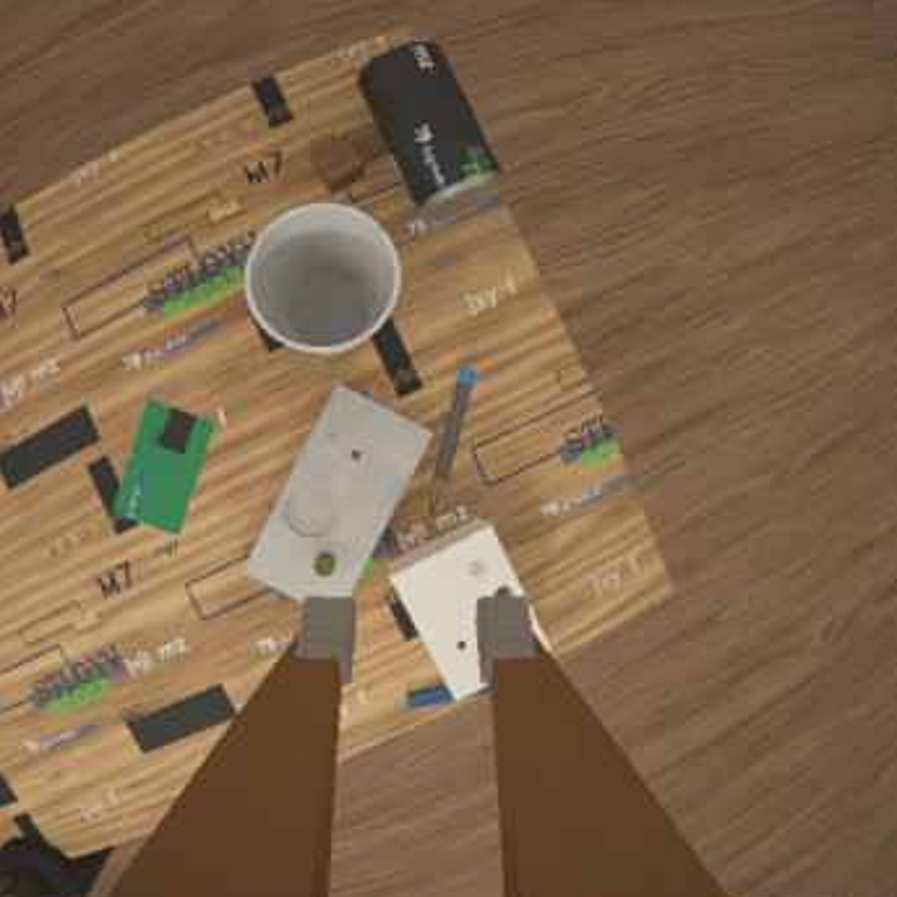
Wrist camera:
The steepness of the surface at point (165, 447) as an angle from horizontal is 0°.
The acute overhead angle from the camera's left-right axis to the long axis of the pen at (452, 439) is 75°.
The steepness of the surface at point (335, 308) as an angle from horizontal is 0°.
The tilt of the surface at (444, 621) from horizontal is 0°.
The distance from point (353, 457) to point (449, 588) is 11 cm.
